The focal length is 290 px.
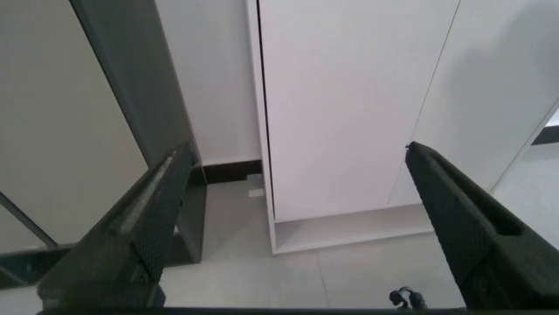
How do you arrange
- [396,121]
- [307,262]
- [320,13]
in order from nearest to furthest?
[320,13] < [396,121] < [307,262]

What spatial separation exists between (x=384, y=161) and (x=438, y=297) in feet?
0.865

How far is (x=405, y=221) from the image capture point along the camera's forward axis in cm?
52.3

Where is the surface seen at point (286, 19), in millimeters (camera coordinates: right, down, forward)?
(7, -120, 240)

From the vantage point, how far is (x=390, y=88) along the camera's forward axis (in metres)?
0.296

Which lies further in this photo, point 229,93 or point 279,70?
point 229,93

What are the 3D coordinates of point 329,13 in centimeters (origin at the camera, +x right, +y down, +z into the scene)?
(4.3, -12.5, 23.9)

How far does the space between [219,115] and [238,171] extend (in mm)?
145

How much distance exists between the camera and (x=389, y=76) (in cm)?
28.6

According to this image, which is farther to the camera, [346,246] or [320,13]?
[346,246]

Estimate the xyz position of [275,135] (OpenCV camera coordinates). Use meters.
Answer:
(-0.004, -0.031, 0.328)

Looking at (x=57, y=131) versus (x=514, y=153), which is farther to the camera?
(x=514, y=153)

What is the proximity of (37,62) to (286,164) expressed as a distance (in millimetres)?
265

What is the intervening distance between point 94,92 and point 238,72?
0.862 feet

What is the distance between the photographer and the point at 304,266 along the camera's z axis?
50.3 cm

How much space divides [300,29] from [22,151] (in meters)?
0.317

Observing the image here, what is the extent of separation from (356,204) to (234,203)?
0.269 meters

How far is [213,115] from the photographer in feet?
1.790

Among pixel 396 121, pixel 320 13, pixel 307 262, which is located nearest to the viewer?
pixel 320 13

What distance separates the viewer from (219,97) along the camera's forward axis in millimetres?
519

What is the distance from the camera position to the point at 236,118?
554mm

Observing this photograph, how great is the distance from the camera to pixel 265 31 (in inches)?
9.67

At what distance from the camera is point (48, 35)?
0.229 meters
